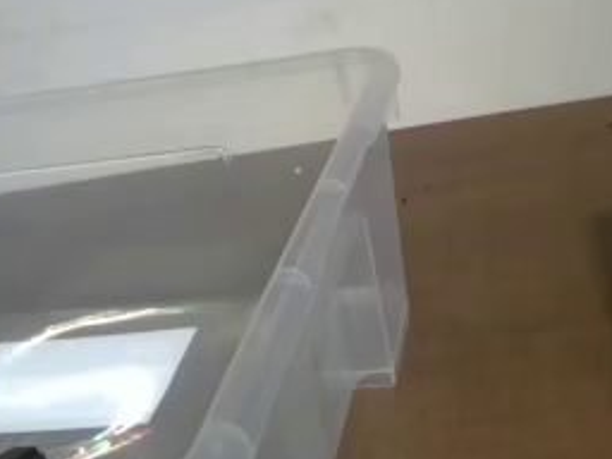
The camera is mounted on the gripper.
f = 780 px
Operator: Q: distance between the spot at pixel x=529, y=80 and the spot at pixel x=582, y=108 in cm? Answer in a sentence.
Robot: The actual distance between the spot at pixel x=529, y=80 and the spot at pixel x=582, y=108 is close to 4.7 cm.
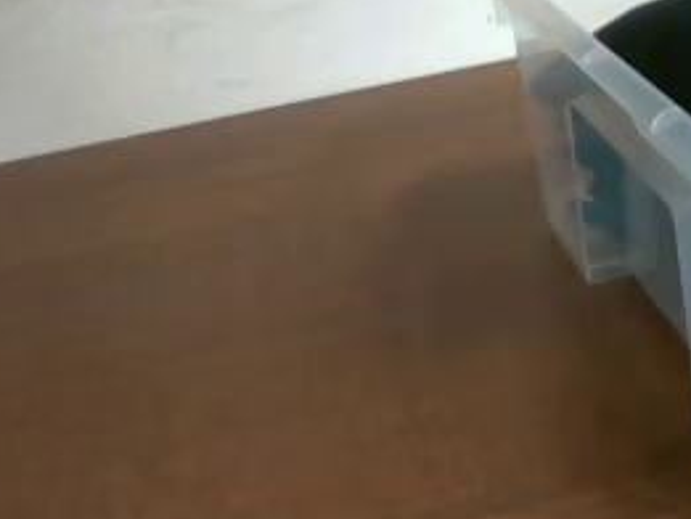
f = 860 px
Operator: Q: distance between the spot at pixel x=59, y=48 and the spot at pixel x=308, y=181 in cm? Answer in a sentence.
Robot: The actual distance between the spot at pixel x=59, y=48 and the spot at pixel x=308, y=181 is close to 21.5 cm.
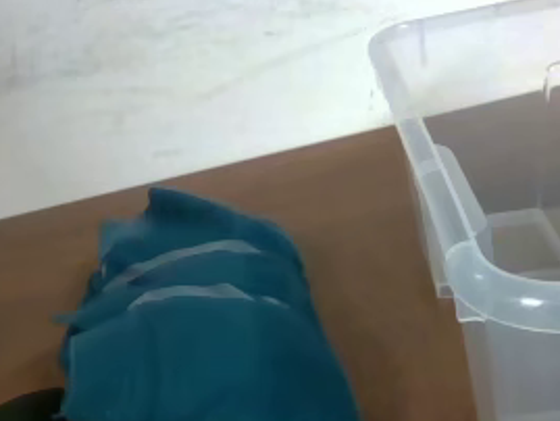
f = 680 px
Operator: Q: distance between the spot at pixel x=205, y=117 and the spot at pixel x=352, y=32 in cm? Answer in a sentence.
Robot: The actual distance between the spot at pixel x=205, y=117 and the spot at pixel x=352, y=32 is close to 14.7 cm.
